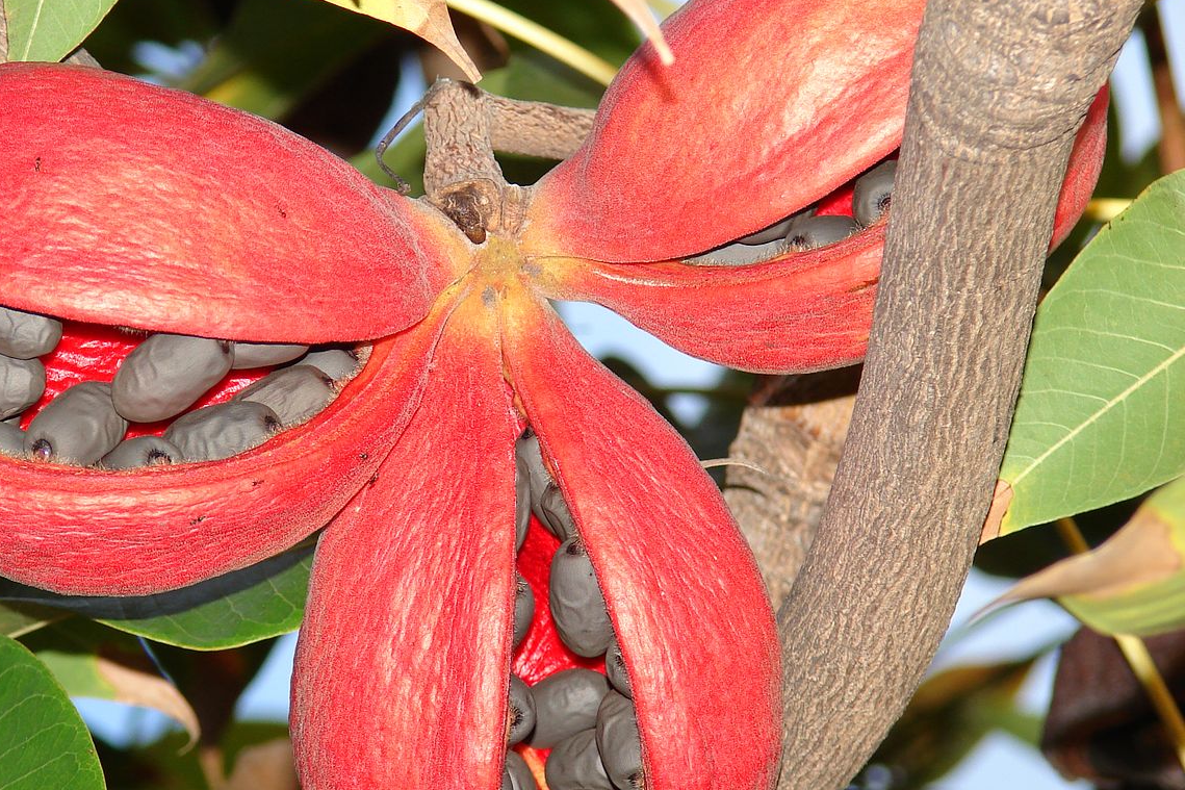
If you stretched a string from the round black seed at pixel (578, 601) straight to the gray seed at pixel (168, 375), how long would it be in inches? 3.0
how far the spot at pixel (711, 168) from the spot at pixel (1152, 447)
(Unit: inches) 3.3
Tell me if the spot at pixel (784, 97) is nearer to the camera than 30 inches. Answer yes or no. Yes.
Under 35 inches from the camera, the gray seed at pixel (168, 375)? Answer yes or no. Yes.
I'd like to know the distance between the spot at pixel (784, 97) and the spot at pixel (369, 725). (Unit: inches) 4.4
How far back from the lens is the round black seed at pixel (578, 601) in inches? 14.6
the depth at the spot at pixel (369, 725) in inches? 13.4
